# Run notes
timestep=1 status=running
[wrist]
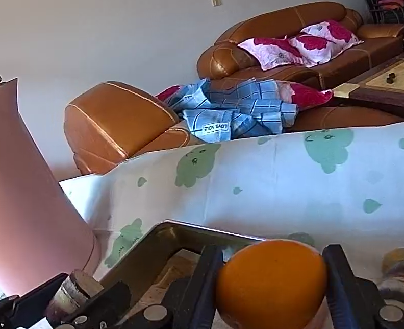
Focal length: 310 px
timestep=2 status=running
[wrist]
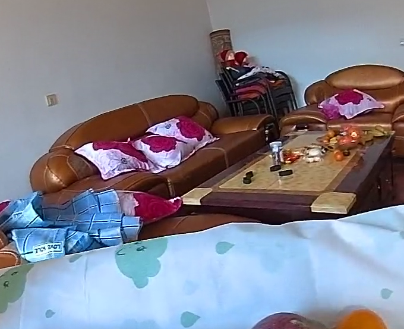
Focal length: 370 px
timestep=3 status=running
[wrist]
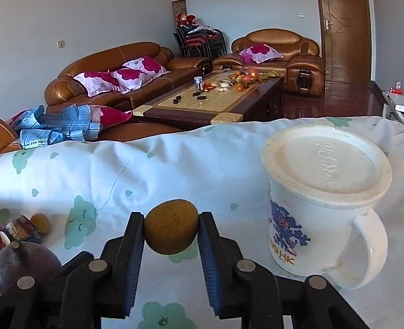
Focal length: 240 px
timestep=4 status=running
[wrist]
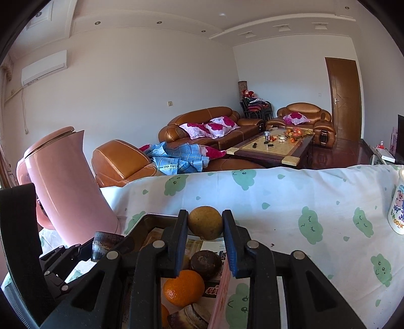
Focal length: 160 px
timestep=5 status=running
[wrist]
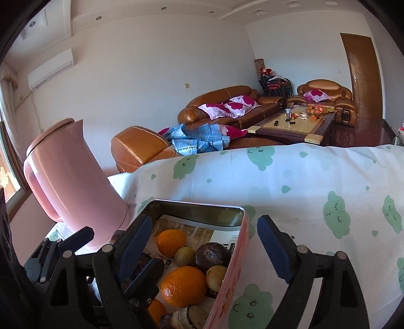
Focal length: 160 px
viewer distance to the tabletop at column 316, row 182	18.0cm.
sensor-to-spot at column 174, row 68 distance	225.4cm.
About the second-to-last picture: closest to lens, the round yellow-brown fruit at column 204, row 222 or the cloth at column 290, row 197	The round yellow-brown fruit.
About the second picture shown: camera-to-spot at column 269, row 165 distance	188.2cm.
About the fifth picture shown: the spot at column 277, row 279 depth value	12.4cm.
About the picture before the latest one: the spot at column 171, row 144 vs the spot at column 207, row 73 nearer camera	The spot at column 171, row 144.
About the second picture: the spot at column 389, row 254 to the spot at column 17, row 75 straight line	283.8cm.
